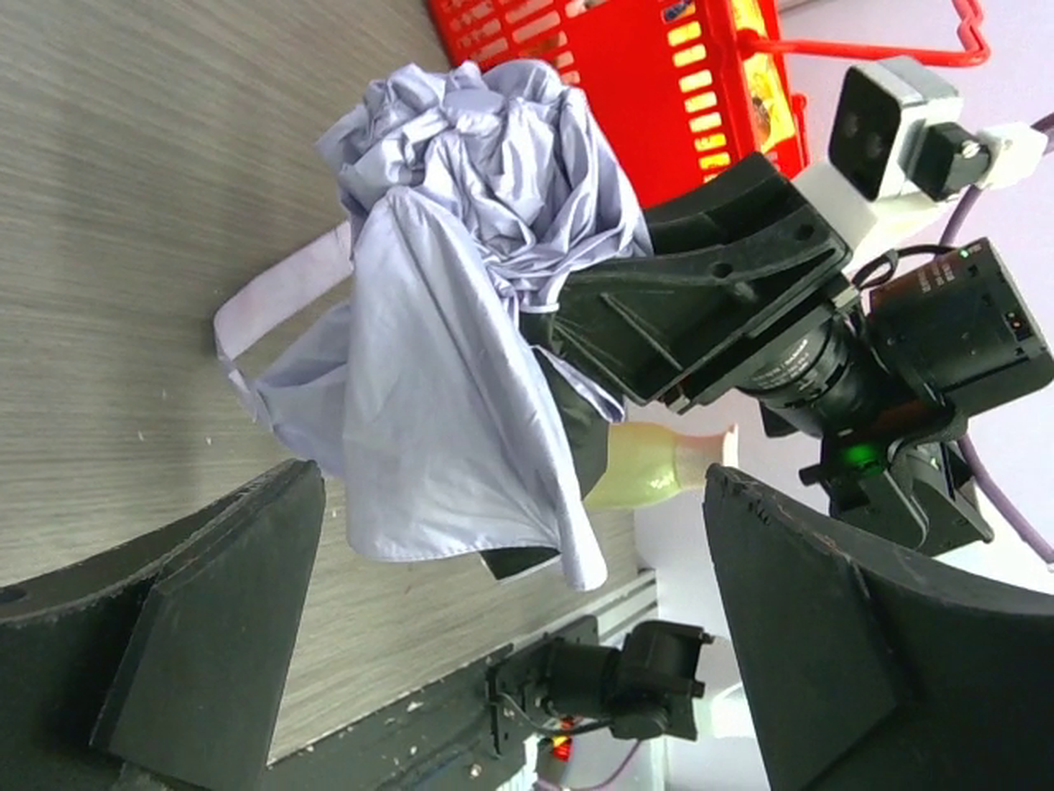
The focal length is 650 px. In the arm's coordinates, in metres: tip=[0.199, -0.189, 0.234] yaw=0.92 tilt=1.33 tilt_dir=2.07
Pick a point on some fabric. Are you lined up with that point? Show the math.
Fabric: pixel (485, 188)
Going straight down, the gripper lands at: (35, 502)
Offset right in the picture ≈ 0.026 m
Offset up in the picture ≈ 0.095 m
Picture right, in the arm's axes = (cos(yaw), sin(yaw)) = (cos(0.92), sin(0.92)) = (0.606, 0.796)
Picture up, in the arm's axes = (-sin(yaw), cos(yaw)) = (-0.796, 0.606)
Move = offset right · picture right + offset up · picture up = 0.026 · (0.606, 0.796) + 0.095 · (-0.796, 0.606) = (-0.060, 0.078) m
Target = tip + move = (0.199, -0.189) + (-0.060, 0.078) = (0.139, -0.111) m
Distance to move = √((-0.060)² + 0.078²) = 0.098 m
Lined up (within 0.02 m)? 0.098 ≥ 0.02, so no
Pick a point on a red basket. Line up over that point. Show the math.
Red basket: pixel (661, 78)
Going straight down, the gripper lands at: (35, 502)
Offset right in the picture ≈ 0.288 m
Offset up in the picture ≈ 0.324 m
Picture right, in the arm's axes = (cos(yaw), sin(yaw)) = (cos(0.92), sin(0.92)) = (0.606, 0.796)
Picture up, in the arm's axes = (-sin(yaw), cos(yaw)) = (-0.796, 0.606)
Move = offset right · picture right + offset up · picture up = 0.288 · (0.606, 0.796) + 0.324 · (-0.796, 0.606) = (-0.083, 0.426) m
Target = tip + move = (0.199, -0.189) + (-0.083, 0.426) = (0.116, 0.237) m
Distance to move = √((-0.083)² + 0.426²) = 0.434 m
Lined up before the move (within 0.02 m)? 0.434 ≥ 0.02, so no
